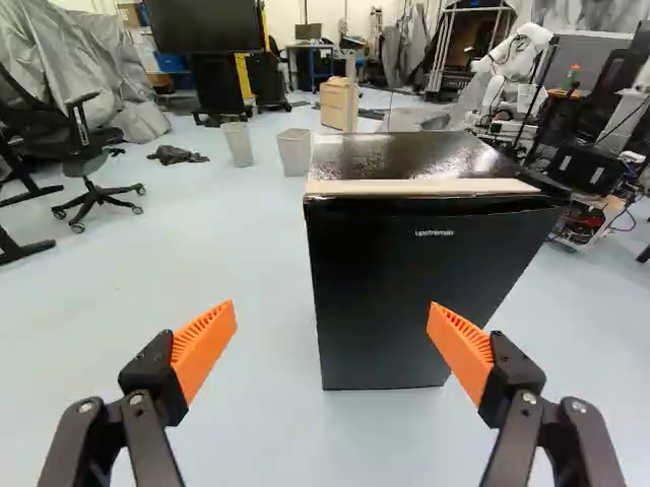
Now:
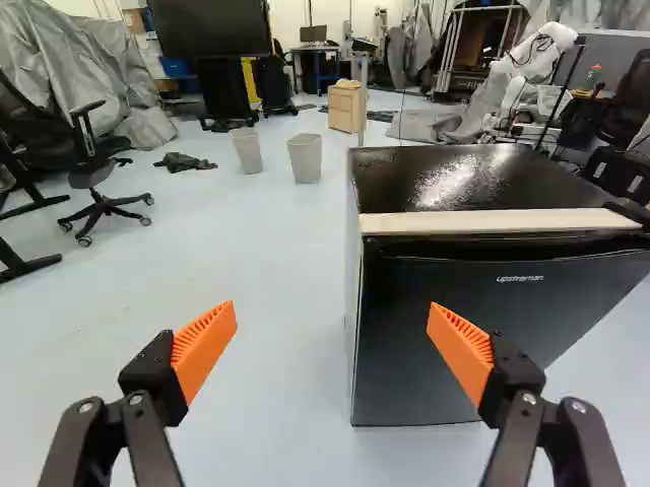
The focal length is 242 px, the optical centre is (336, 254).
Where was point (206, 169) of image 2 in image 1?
[198, 162]
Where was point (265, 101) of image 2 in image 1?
[259, 98]
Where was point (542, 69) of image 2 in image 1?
[521, 68]
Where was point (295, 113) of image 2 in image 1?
[288, 109]
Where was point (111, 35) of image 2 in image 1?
[105, 29]
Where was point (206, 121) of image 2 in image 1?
[200, 116]
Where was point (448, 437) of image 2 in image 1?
[411, 400]
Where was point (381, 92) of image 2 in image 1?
[375, 91]
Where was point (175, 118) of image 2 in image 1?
[168, 112]
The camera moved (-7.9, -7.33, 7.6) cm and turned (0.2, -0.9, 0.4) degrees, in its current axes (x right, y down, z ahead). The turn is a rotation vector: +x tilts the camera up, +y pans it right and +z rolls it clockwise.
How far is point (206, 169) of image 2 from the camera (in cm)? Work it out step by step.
In image 1: (198, 162)
Lens distortion: small
Corrected for the turn = (198, 162) rotated by (-0.2, 0.9, -0.4) degrees = (203, 165)
Shift in y = 165 - 169 = -4 px, too small to triangulate
Depth ≈ 258.1 cm
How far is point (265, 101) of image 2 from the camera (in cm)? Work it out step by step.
In image 1: (259, 98)
Lens distortion: small
Corrected for the turn = (259, 98) rotated by (-0.2, 0.9, -0.4) degrees = (262, 100)
Shift in x = 262 - 265 = -3 px, too small to triangulate
Depth ≈ 451.0 cm
